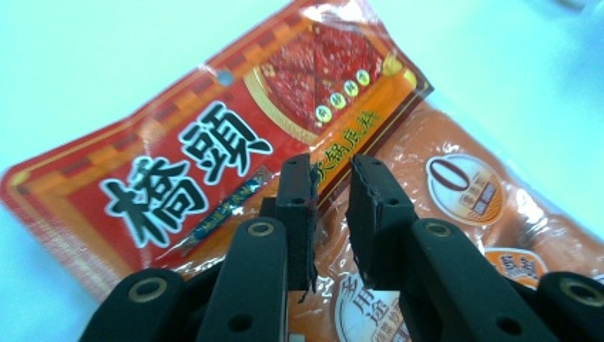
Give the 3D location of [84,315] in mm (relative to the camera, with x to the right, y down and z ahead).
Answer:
(-77, 51, 108)

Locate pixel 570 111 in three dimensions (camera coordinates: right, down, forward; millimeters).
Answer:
(180, -40, 206)

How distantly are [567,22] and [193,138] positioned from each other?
12.04 inches

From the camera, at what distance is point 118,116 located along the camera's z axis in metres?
0.140

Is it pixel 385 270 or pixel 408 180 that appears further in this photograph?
pixel 408 180

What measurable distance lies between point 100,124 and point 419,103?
0.153 meters

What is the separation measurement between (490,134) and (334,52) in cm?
10.6

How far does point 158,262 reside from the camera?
113 mm

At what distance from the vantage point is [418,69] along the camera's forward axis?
174mm

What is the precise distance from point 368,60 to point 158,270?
0.145 metres

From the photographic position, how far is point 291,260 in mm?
79

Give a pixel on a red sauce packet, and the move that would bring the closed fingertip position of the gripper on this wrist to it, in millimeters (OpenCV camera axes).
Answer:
(177,150), offset (-61, -16, 14)

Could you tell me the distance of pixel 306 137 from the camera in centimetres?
14.3

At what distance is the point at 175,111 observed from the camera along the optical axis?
133 millimetres

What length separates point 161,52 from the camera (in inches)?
6.26

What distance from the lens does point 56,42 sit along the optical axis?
149 millimetres

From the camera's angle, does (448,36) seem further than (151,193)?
Yes

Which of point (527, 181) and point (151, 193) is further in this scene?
point (527, 181)
